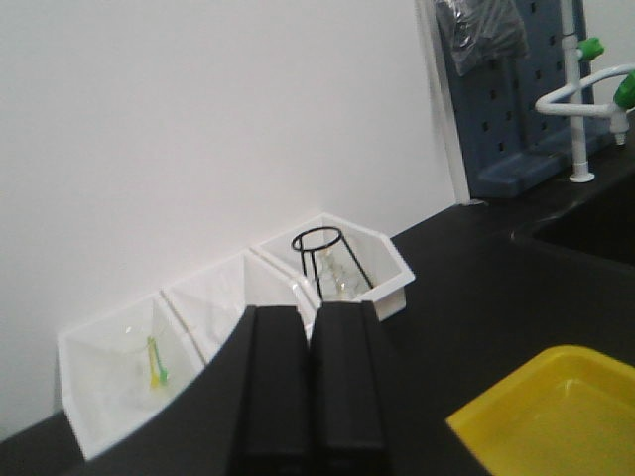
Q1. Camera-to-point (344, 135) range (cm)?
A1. Maybe 88.6 centimeters.

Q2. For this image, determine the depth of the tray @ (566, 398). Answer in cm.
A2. Close to 51.8 centimeters.

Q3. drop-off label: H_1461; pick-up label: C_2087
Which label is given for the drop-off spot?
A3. The drop-off label is H_1461.

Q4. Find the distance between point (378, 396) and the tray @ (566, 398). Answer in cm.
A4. It comes to 53.2 centimeters.

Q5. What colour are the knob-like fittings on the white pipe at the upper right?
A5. The fittings are green.

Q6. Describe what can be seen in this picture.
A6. Several open white bins sit in a row along a pale wall, with a few small items inside them, including a black wire ring stand. A yellow container is at the lower right, and a white pipe fixture with green fittings stands near a blue-grey pegboard at the upper right. Dark gripper fingers reach in from the bottom edge.

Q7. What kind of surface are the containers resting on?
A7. A black lab-style benchtop

